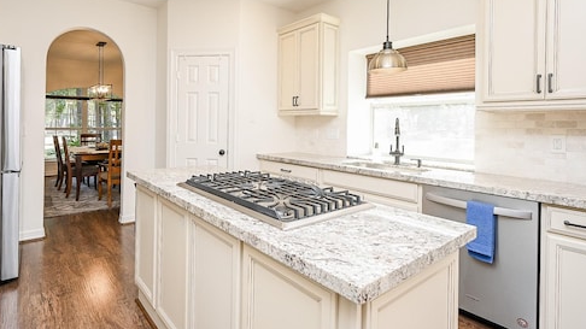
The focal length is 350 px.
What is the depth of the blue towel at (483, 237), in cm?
207.0
